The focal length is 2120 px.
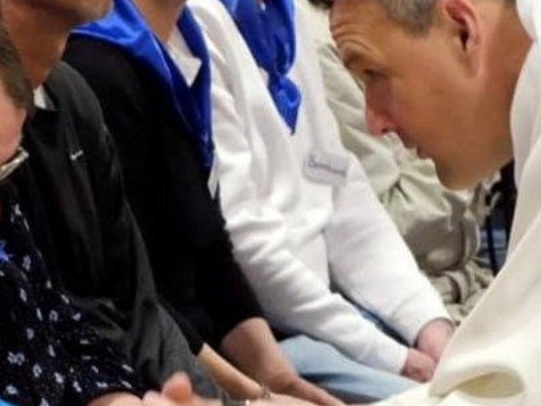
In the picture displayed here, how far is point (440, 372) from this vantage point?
239 centimetres

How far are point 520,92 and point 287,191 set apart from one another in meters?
1.94

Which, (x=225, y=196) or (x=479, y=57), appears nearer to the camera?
(x=479, y=57)

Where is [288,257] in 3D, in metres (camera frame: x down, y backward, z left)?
(0.11, -4.24, -0.04)

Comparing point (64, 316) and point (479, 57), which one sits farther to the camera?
point (64, 316)

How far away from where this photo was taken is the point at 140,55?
3889 mm

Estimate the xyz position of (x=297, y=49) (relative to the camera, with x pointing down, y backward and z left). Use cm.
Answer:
(-34, -471, -6)

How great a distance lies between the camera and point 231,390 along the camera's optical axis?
12.6 feet

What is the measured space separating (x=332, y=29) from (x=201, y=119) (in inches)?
47.0

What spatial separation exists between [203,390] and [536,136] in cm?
133

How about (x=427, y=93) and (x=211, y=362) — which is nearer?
(x=427, y=93)

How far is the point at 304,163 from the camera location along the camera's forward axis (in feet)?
15.0

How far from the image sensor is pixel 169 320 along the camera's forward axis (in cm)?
375

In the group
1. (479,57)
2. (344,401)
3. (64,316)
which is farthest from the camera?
(344,401)

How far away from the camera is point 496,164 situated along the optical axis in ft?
9.14

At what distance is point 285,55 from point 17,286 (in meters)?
1.63

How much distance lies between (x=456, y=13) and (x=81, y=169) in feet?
3.34

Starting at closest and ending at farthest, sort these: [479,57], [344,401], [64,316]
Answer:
1. [479,57]
2. [64,316]
3. [344,401]

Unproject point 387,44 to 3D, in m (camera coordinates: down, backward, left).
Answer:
(-0.20, -2.74, -0.15)

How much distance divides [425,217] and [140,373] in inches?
57.3

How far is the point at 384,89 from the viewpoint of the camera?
2.78 meters

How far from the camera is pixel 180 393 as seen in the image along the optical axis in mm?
2923

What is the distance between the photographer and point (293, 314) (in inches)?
168
